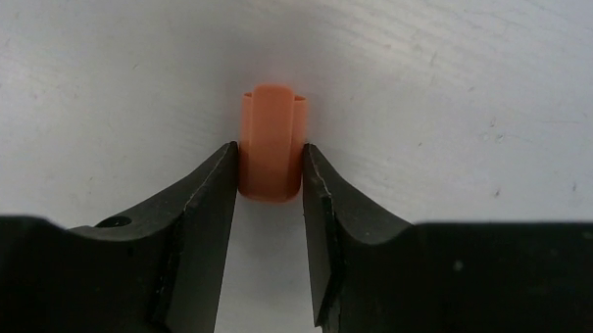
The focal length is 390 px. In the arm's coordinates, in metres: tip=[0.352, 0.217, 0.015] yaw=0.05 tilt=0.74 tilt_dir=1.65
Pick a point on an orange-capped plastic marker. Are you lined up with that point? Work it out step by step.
Orange-capped plastic marker: pixel (272, 111)
Going straight down, the gripper lands at: (269, 154)
Offset right in the image ≈ 0.003 m
Offset up in the image ≈ 0.019 m
Image right, in the arm's axes = (cos(yaw), sin(yaw)) = (cos(0.05), sin(0.05)) = (0.999, 0.050)
Image up, in the arm's axes = (-sin(yaw), cos(yaw)) = (-0.050, 0.999)
Move = offset right × image right + offset up × image up = 0.003 × (0.999, 0.050) + 0.019 × (-0.050, 0.999) = (0.002, 0.019) m
Goal = tip + move = (0.352, 0.217) + (0.002, 0.019) = (0.354, 0.236) m
Length of the move = √(0.002² + 0.019²) = 0.019 m
Lined up (within 0.02 m)? 0.019 < 0.02, so yes
